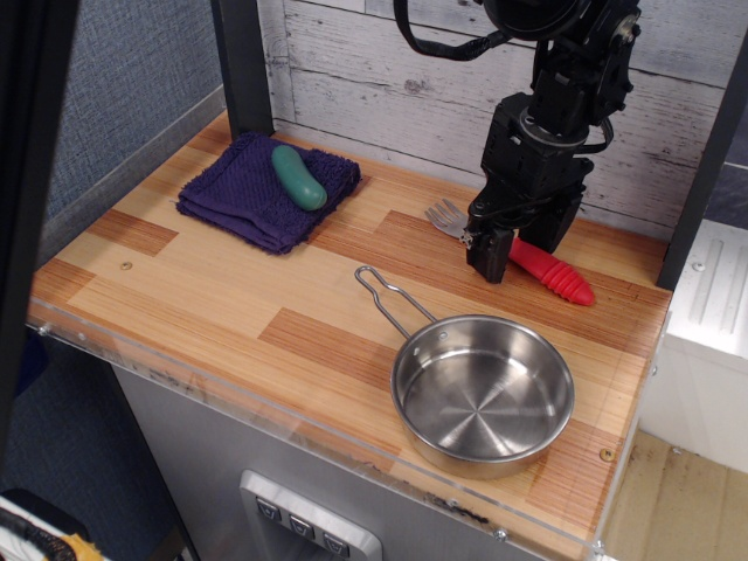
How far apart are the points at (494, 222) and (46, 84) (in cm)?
32.1
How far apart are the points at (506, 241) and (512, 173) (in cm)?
4.2
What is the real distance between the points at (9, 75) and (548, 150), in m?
0.32
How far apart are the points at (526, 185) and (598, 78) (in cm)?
7.5
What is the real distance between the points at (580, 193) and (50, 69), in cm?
38.1
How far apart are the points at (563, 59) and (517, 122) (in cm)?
4.3
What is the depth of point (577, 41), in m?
0.34
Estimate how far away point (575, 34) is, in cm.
33.7
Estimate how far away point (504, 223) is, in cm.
43.5
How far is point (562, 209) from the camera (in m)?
0.46
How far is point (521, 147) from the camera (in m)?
0.42
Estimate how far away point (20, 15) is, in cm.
13.0
